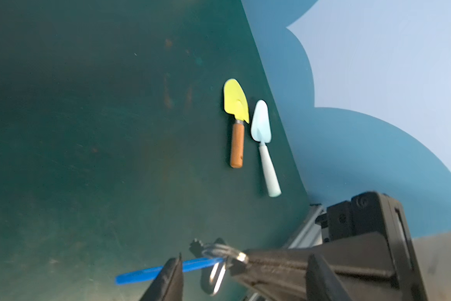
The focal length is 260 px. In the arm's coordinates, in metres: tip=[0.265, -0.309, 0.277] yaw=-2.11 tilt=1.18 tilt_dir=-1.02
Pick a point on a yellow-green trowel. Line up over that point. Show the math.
Yellow-green trowel: pixel (235, 102)
Spot straight below the gripper: (32, 270)
Gap right in the picture: about 0.258 m
Gap up in the picture: about 0.278 m
Picture right, in the arm's axes = (cos(yaw), sin(yaw)) = (cos(-2.11), sin(-2.11)) = (-0.513, -0.858)
Picture up, in the arm's axes = (-sin(yaw), cos(yaw)) = (0.858, -0.513)
Move = gap right * picture right + gap up * picture up = 0.258 * (-0.513, -0.858) + 0.278 * (0.858, -0.513) = (0.106, -0.364) m
Goal = tip + move = (0.265, -0.309) + (0.106, -0.364) = (0.371, -0.673) m
Distance to move = sqrt(0.106^2 + (-0.364)^2) = 0.379 m
Already lined up (within 0.02 m)? 0.379 >= 0.02, so no
